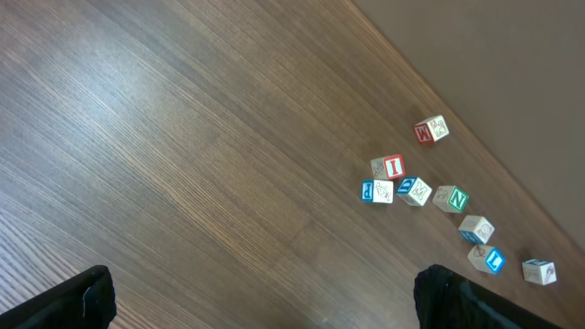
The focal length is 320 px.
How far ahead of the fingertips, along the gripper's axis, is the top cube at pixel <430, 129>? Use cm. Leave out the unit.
36.8

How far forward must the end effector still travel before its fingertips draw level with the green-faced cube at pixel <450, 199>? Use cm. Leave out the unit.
32.4

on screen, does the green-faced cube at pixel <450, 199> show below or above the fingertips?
above

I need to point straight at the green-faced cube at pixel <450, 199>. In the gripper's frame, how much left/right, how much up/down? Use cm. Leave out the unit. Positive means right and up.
25.9, -16.9

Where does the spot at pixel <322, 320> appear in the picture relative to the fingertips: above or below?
below

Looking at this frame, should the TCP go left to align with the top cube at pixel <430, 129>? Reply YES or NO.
NO

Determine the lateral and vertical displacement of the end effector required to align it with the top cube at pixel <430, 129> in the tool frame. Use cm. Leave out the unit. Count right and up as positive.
23.0, -7.8

